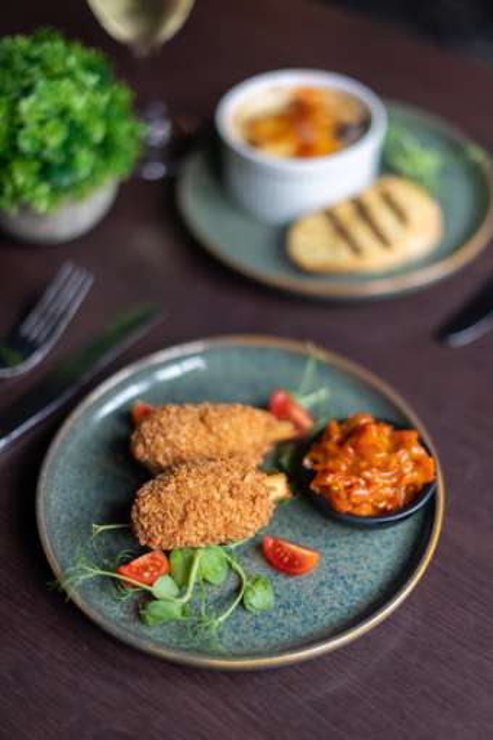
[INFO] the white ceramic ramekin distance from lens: 101 cm.
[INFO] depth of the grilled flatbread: 100 cm.
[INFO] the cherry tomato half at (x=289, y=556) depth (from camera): 80 cm.
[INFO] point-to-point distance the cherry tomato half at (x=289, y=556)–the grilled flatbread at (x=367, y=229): 30 cm.
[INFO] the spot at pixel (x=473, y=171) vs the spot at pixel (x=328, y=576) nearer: The spot at pixel (x=328, y=576).
